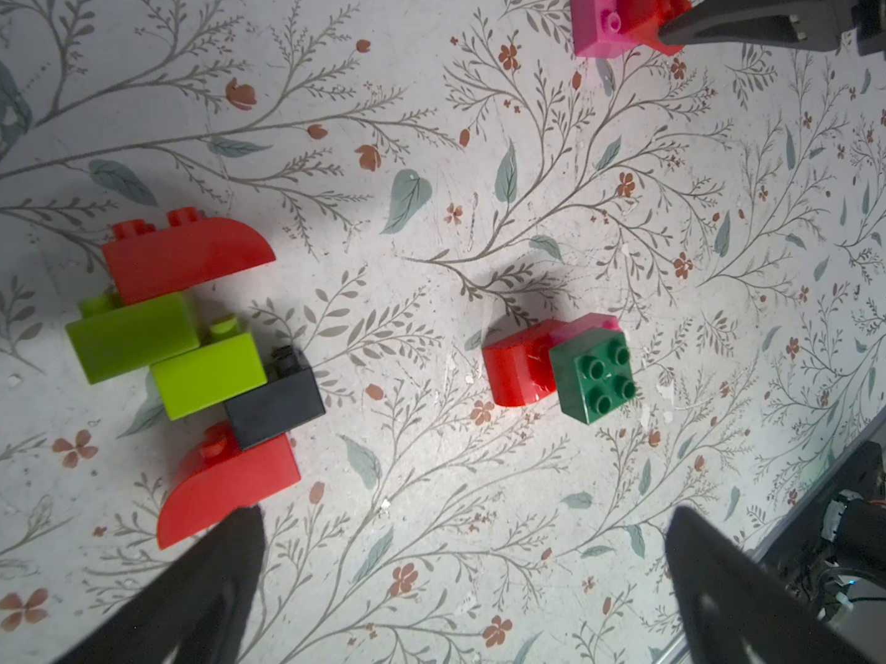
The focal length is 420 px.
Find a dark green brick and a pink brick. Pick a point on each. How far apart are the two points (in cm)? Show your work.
Dark green brick: at (590, 360), depth ≈ 18.4 cm
Pink brick: at (599, 39), depth ≈ 23.1 cm
Difference across the image ≈ 16.1 cm
Depth difference = 23.1 - 18.4 = 4.7 cm
Straight-line distance = √(difference across the image² + depth difference²) = √(16.1² + 4.7²) = 16.8 cm
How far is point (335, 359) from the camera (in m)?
0.192
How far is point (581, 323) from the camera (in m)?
0.222
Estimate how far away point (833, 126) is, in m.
0.377
